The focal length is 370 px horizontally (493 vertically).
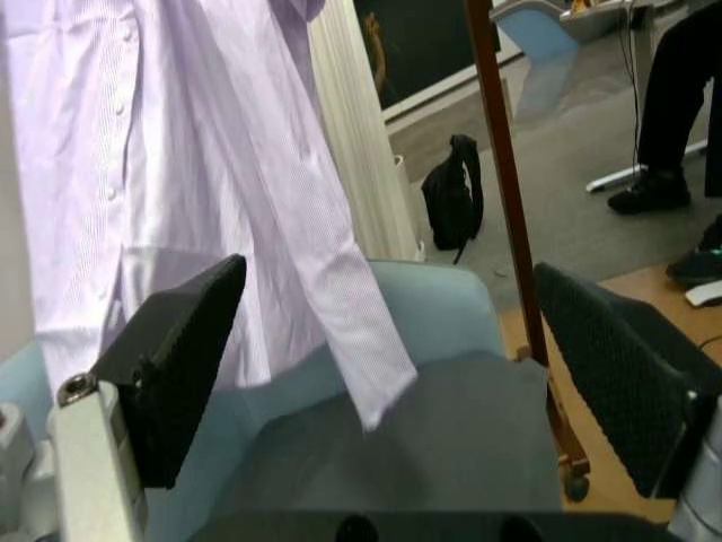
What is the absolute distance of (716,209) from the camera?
1.26 meters

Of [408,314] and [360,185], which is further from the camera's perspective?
[360,185]

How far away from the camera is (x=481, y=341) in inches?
26.28

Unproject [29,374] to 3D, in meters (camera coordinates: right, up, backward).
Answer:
(-0.473, -0.110, -0.519)

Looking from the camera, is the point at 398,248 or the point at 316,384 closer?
the point at 316,384

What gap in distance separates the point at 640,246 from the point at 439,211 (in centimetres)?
88.0

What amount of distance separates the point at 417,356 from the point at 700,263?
3.202 feet

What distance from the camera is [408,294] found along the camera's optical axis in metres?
0.67

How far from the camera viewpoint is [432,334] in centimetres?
67.4

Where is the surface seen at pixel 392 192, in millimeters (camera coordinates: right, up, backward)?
(116, 203, -1237)

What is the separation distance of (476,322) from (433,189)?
1326mm

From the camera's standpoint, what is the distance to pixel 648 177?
1.40m

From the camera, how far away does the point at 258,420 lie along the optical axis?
851 millimetres

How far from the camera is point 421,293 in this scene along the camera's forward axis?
0.66 meters

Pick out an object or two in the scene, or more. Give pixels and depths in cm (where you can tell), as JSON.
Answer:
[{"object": "rack post", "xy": [508, 182]}, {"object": "shirt", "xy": [168, 169]}, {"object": "black bag", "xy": [454, 199], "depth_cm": 189.1}]

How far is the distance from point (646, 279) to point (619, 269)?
93 millimetres

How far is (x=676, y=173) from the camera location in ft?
4.47
